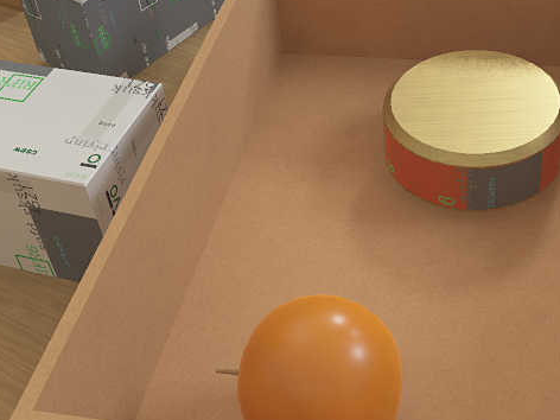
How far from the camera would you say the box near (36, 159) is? ~395 millimeters
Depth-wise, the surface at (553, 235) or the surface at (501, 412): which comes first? the surface at (501, 412)
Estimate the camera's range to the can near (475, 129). ~418 millimeters
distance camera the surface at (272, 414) ~312 millimeters
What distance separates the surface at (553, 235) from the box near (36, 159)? ~224 millimeters
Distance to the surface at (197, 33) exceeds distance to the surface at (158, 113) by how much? ~143 millimeters
